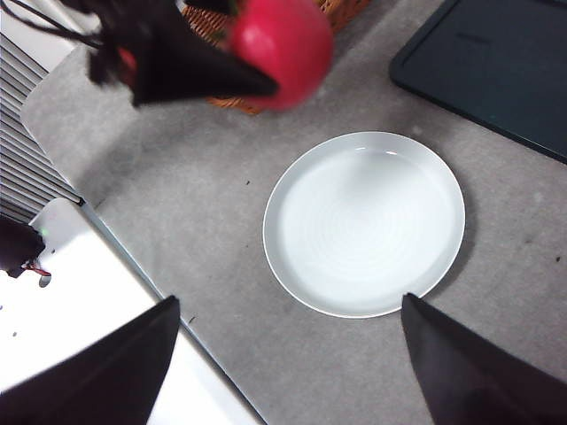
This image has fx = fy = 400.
Compare the depth of the plate at (364, 222) and the surface at (136, 366). Which is farther? Answer: The plate at (364, 222).
Please verify whether the lens is less than 100 mm from the surface at (103, 380). (Y/N) Answer: Y.
How far away from the viewer does the surface at (425, 321) sit? Answer: Approximately 102 mm.
So how far is the surface at (354, 179) from the surface at (224, 390)? Answer: Approximately 235 mm.
Okay, the surface at (506, 146) versus the surface at (232, 43): which one's closer to the camera? Answer: The surface at (232, 43).
Check whether the distance from the camera to the surface at (224, 390) is below 850 mm. (Y/N) Answer: Y.
The surface at (354, 179) — depth? Answer: Approximately 400 mm.
